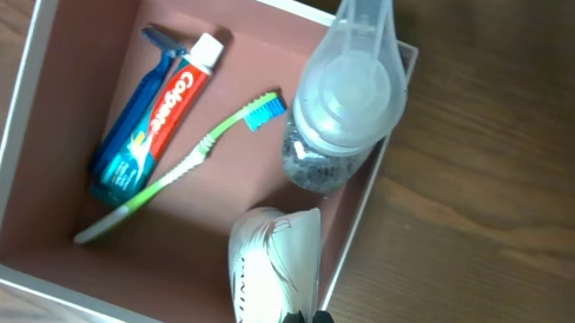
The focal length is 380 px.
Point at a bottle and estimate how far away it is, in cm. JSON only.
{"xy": [350, 99], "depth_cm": 11.9}
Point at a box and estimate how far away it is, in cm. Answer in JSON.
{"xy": [146, 279], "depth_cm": 26.9}
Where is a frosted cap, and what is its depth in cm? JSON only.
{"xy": [206, 51], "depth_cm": 26.4}
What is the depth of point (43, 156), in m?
0.229
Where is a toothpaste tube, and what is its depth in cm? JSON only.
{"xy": [125, 176], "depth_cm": 28.1}
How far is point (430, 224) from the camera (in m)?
0.295
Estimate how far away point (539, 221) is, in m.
0.293
